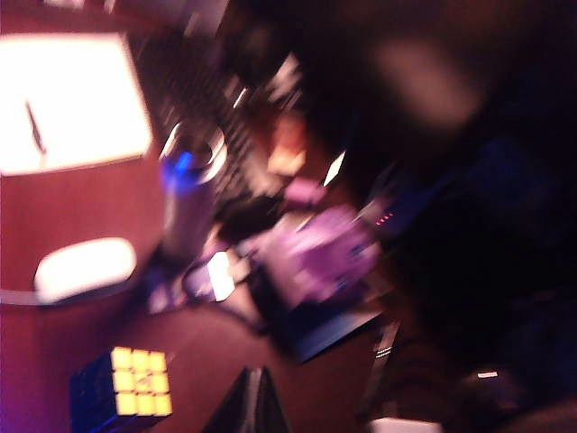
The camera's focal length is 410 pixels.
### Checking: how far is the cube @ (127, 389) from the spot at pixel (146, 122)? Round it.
50 centimetres

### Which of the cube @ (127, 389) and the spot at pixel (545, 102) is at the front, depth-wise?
The cube @ (127, 389)

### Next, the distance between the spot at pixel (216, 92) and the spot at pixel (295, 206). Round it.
27 centimetres

